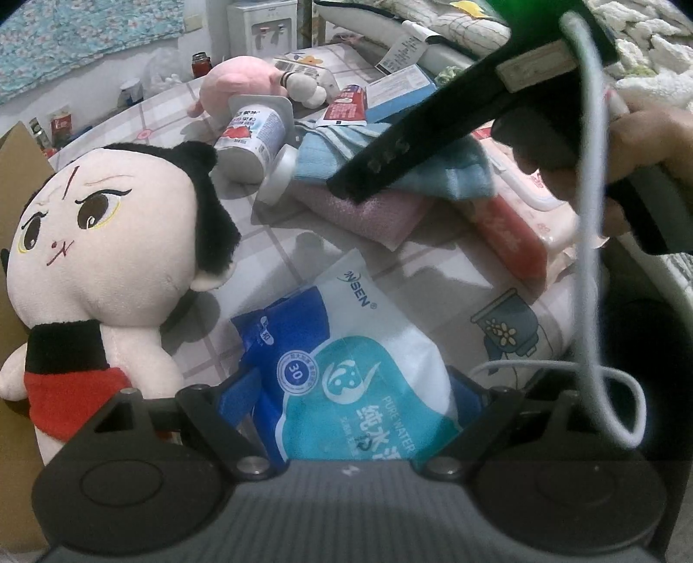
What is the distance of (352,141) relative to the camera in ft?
0.702

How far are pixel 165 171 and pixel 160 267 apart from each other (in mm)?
58

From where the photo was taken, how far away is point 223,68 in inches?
8.96

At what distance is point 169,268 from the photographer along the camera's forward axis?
0.138 meters

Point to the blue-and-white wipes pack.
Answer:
[347, 373]

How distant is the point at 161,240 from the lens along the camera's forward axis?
133 millimetres

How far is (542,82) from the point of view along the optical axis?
0.270 feet

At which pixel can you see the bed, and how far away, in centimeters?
(433, 312), 20.9 centimeters

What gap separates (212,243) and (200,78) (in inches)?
14.50

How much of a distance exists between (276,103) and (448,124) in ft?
0.603

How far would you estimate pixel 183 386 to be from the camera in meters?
0.127

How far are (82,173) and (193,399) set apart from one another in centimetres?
13.9

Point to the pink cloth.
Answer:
[368,212]

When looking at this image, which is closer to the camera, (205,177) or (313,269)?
(205,177)

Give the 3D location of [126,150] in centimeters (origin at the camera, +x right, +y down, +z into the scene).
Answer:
(-13.4, -8.9, 14.7)

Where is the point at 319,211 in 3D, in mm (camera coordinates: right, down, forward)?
(-22, -64, 233)

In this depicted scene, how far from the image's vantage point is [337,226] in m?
0.242

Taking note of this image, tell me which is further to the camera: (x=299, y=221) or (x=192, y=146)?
(x=299, y=221)

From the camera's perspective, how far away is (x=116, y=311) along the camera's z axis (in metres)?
0.120

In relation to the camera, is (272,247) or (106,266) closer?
(106,266)
